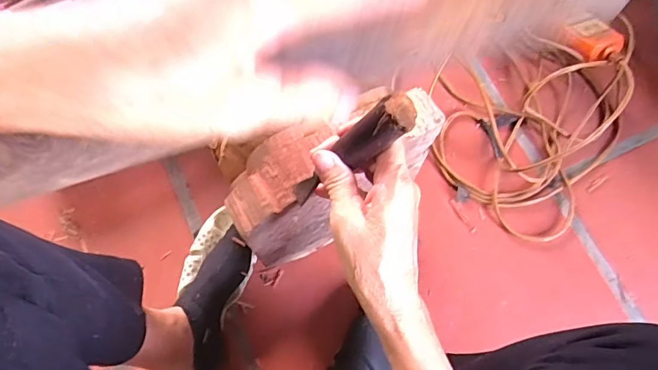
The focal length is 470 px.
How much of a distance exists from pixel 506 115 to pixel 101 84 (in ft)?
2.261

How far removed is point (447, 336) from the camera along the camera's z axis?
0.661 m

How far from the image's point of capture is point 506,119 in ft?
2.418

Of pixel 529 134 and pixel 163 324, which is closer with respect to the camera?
pixel 163 324

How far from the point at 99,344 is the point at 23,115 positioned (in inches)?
12.97

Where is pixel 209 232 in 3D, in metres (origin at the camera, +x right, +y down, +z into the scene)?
(-0.170, 0.067, 0.668)

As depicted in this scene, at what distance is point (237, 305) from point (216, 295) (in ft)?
0.245

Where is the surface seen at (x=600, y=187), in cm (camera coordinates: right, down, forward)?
(41.3, 0.4, 71.6)

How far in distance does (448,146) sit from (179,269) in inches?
17.46

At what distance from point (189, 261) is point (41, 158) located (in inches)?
19.46

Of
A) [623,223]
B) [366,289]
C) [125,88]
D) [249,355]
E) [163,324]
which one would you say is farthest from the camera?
[623,223]

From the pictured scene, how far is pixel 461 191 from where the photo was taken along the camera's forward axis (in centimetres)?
69.6

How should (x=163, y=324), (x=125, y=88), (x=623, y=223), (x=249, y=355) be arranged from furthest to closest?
(x=623, y=223) > (x=249, y=355) > (x=163, y=324) > (x=125, y=88)

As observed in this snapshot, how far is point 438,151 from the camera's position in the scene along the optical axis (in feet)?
2.370

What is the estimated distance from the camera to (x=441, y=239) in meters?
0.699

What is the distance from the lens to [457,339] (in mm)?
659

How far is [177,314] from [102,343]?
138 millimetres

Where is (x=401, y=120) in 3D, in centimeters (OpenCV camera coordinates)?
(4.5, -3.9, 28.8)

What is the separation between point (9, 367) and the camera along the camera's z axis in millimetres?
290

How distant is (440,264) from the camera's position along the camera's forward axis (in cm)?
69.5

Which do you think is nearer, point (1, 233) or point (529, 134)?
point (1, 233)

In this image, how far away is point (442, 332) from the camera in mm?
665

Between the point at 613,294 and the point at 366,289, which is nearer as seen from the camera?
the point at 366,289
